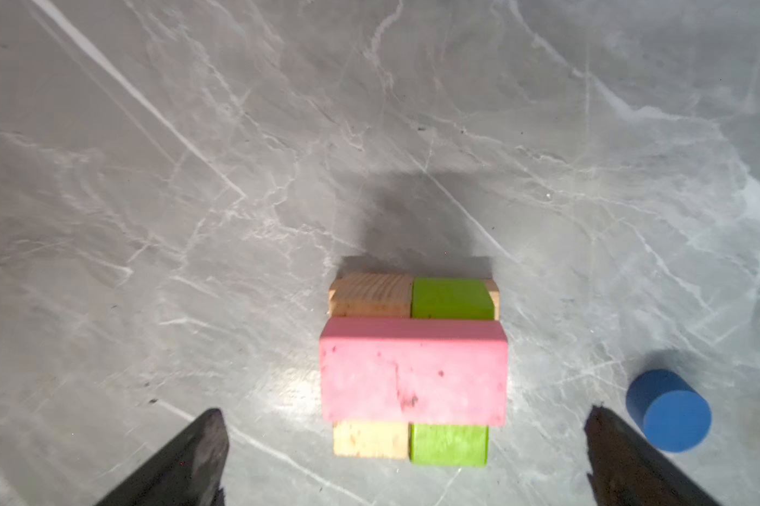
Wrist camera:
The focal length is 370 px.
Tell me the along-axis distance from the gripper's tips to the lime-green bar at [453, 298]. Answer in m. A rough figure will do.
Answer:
0.05m.
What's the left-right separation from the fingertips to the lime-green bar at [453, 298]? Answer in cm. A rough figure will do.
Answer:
Right: 2cm.
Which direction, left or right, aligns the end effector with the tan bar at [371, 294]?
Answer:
Left.
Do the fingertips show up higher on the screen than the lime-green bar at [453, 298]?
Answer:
No.
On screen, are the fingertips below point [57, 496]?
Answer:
No.
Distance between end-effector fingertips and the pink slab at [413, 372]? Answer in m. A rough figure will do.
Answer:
0.02m.
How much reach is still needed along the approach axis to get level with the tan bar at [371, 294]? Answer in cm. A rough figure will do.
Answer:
5cm.
